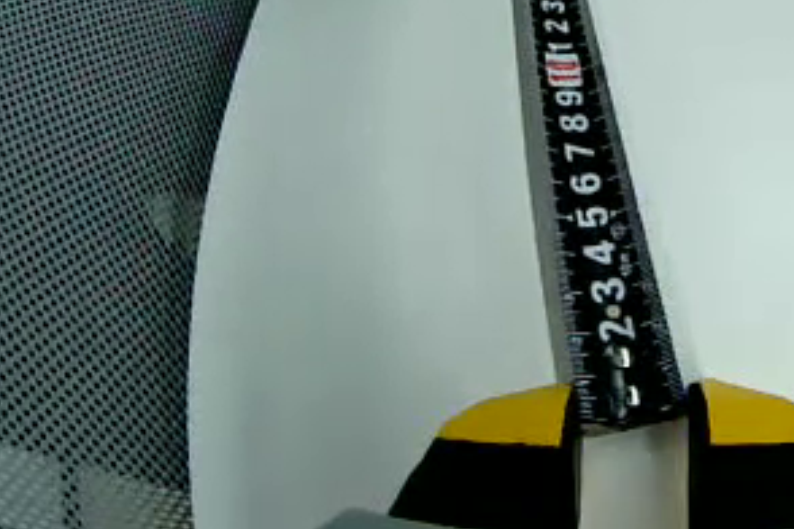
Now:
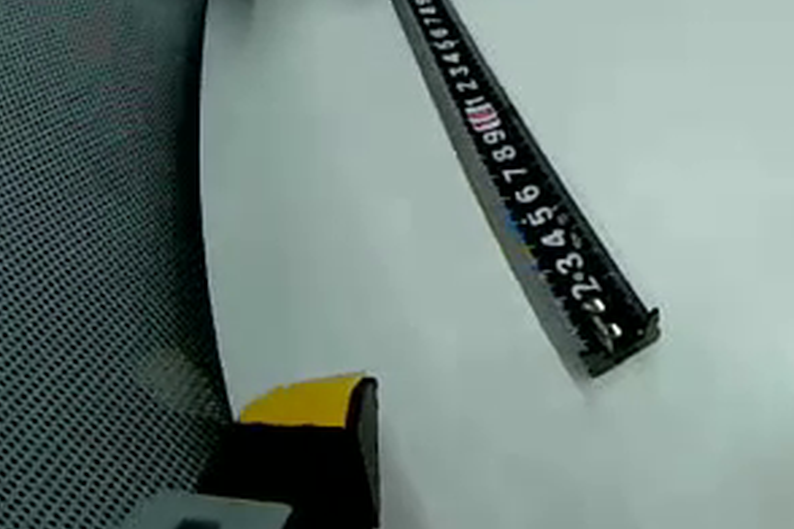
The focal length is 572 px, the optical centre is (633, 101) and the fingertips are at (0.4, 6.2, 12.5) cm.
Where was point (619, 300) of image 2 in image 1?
[653, 360]
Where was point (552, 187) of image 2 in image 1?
[618, 185]
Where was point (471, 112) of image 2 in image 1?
[551, 59]
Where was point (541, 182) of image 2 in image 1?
[607, 174]
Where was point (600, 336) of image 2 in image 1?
[614, 397]
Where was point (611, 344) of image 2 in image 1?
[623, 412]
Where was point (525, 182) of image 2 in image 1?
[587, 167]
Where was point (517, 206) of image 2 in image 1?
[568, 195]
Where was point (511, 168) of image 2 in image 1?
[577, 144]
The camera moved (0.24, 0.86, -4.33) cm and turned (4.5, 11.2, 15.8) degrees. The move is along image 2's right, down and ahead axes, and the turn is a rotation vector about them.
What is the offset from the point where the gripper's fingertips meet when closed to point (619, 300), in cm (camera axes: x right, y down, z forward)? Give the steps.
Same point in image 1: (653, 360)
Lens distortion: noticeable, but triangulation still works here
With the camera's turn undone = (653, 360) rotated by (-4.5, -11.2, -15.8) degrees = (620, 415)
Parallax in y = 415 - 300 = 115 px
Pixels from centre = 415 - 101 = 314 px
Depth = (focal length · move down - pixels from centre · move ahead) / parallax = (572 · 0.86 - 314 · (-4.33)) / 115 = (491.92 - (-1359.62)) / 115 = 1851.54 / 115 = 16.1 cm
Right of the camera ≈ -0.4 cm
Down from the camera ≈ 5.8 cm
From the fingertips = (right, down, depth) - fingertips = (-0.4, 5.8, 16.1) - (0.4, 6.2, 12.5) = (-0.8, -0.4, 3.6) cm
Between the fingers? no
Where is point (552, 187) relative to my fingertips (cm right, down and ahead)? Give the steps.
Same point in image 1: (618, 185)
Lens distortion: small
With the camera's turn undone = (618, 185) rotated by (-4.5, -11.2, -15.8) degrees = (535, 250)
Parallax in y = 250 - 187 = 63 px
Pixels from centre = 250 - 101 = 149 px
Depth = (focal length · move down - pixels from centre · move ahead) / parallax = (572 · 0.86 - 149 · (-4.33)) / 63 = (491.92 - (-645.17)) / 63 = 1137.09 / 63 = 18.0 cm
Right of the camera = (x - centre x) · depth / focal length = (552 - 633) · 18.0 / 572 = -2.5 cm
Down from the camera = (y - centre y) · depth / focal length = (187 - 101) · 18.0 / 572 = 2.7 cm
From the fingertips = (right, down, depth) - fingertips = (-2.5, 2.7, 18.0) - (0.4, 6.2, 12.5) = (-2.9, -3.5, 5.5) cm
Between the fingers? no
